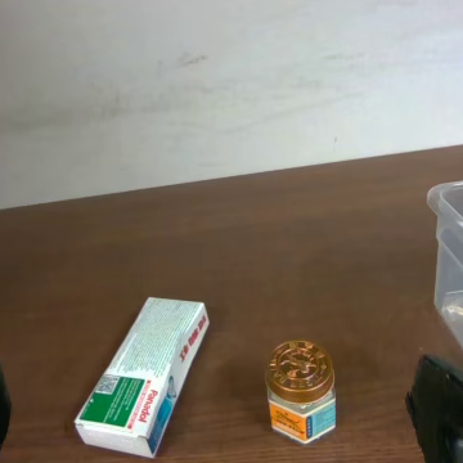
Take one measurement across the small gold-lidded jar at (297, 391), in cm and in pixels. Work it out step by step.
True span ~ 3.7 cm
Edge pixels: (267, 393), (333, 390)
Span in pixels = sqrt((333 - 267)**2 + (393 - 390)**2) = 66 px
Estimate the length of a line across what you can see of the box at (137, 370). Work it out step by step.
True span ~ 5.2 cm
Edge pixels: (112, 360), (181, 389)
Span in pixels = sqrt((181 - 112)**2 + (389 - 360)**2) = 75 px
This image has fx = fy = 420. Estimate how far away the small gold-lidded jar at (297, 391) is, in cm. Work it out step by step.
Distance from the camera = focal length * true span / span in pixels = 420 * 3.7 / 66 = 23.5 cm
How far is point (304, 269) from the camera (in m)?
0.402
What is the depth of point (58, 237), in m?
0.541
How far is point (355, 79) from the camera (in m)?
0.556
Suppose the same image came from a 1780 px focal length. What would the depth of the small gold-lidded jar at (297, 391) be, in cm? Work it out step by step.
Distance from the camera = focal length * true span / span in pixels = 1780 * 3.7 / 66 = 99.8 cm
